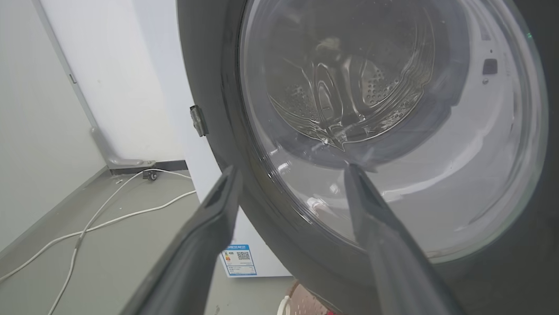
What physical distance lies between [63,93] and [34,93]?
0.362 feet

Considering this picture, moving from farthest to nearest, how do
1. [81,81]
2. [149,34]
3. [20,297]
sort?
1. [81,81]
2. [20,297]
3. [149,34]

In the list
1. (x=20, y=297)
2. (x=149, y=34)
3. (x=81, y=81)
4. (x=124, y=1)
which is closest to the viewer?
(x=149, y=34)

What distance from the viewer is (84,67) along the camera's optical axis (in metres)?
1.04

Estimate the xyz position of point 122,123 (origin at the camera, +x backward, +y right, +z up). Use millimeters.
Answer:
(-1154, -675, 147)

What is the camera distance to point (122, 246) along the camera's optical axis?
0.86 m

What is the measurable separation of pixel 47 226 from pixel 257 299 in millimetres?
859

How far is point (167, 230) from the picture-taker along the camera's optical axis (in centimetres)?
89.5

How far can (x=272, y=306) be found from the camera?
1.959ft

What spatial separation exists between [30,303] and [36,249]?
253 millimetres

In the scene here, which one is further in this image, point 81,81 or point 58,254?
point 81,81

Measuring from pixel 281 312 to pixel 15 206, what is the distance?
967 millimetres

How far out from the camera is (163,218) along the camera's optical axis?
3.154 ft

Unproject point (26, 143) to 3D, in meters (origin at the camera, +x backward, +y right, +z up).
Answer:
(-0.897, -0.853, 0.046)

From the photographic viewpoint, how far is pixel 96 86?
1.08 m

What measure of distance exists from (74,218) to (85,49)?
64.9cm

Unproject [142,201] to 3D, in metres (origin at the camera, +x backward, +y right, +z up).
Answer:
(-1.073, -0.548, -0.175)

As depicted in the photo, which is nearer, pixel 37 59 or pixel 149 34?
pixel 149 34

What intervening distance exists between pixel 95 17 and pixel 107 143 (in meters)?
0.53

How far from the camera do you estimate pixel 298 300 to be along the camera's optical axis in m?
0.48

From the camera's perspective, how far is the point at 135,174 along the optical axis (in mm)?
1259

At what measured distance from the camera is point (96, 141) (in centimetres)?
117.0

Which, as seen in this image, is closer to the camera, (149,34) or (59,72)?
(149,34)
